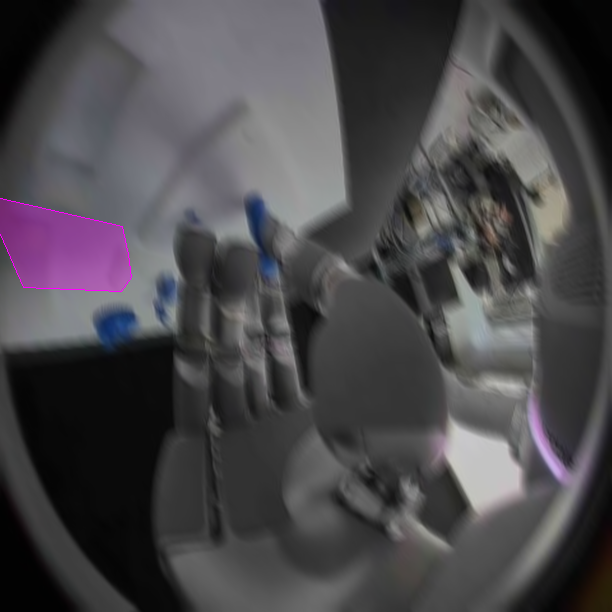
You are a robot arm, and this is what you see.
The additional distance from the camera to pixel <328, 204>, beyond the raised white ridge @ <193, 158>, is 11.7cm.
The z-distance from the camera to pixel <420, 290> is 92.9cm.
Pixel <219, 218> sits 13.0cm from the camera.
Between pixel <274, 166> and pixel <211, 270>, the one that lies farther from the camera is pixel <274, 166>.
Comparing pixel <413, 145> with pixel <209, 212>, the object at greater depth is pixel <413, 145>.
